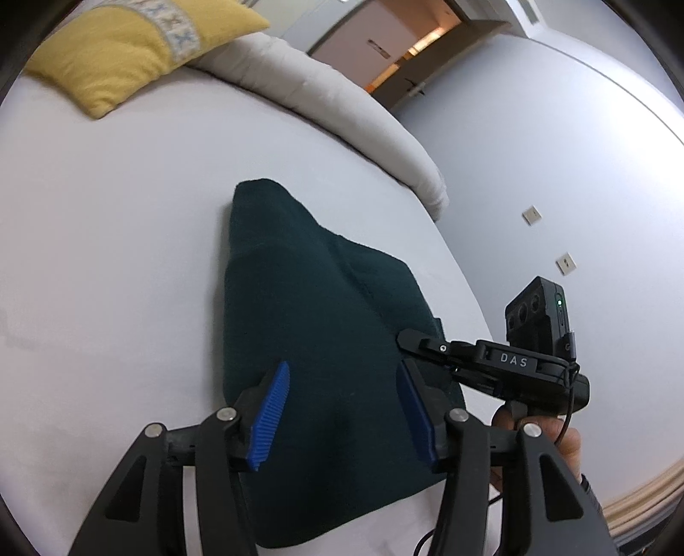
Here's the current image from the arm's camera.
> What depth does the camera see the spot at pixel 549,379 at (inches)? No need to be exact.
Its depth is about 5 inches.
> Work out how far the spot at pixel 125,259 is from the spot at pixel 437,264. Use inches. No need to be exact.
I'd say 20 inches.
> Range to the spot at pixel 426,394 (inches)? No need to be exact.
Roughly 3 inches from the viewpoint.
